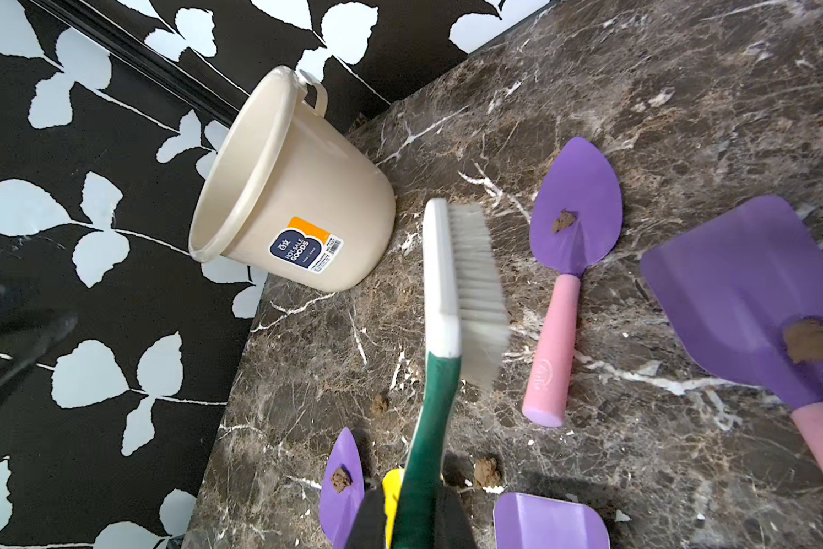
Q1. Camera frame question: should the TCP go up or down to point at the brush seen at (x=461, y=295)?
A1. Up

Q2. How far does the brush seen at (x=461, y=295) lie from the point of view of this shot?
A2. 13.2 cm

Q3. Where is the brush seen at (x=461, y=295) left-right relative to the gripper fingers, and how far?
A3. Right: 1.9 cm

